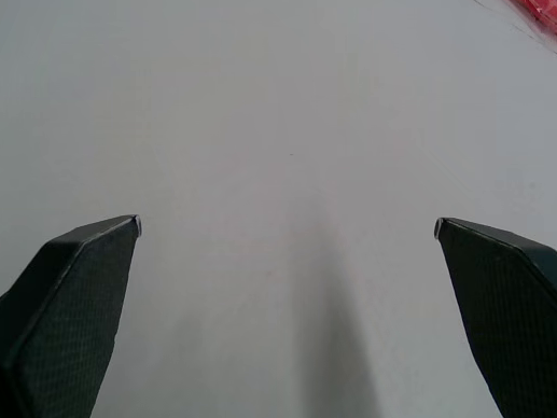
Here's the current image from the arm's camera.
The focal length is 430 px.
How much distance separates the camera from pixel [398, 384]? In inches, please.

4.9 in

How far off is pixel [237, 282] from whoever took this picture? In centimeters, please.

13.4 cm

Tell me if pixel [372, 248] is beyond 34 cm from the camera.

Nope

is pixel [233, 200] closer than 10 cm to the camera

Nope

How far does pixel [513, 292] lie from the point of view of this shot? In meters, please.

0.074 m

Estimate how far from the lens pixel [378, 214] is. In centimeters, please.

16.5 cm

